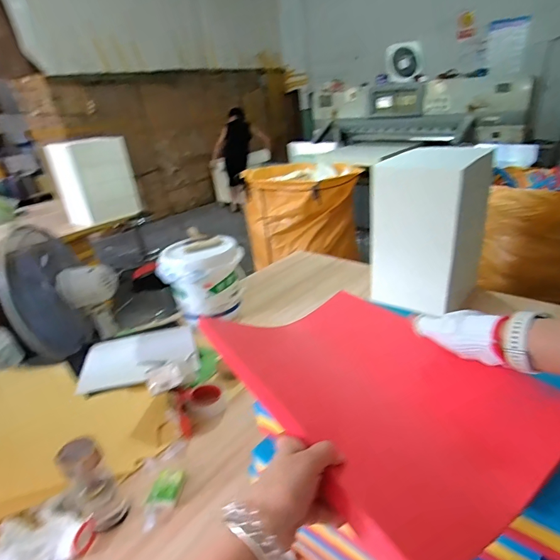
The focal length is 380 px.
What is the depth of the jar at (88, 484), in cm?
71.7
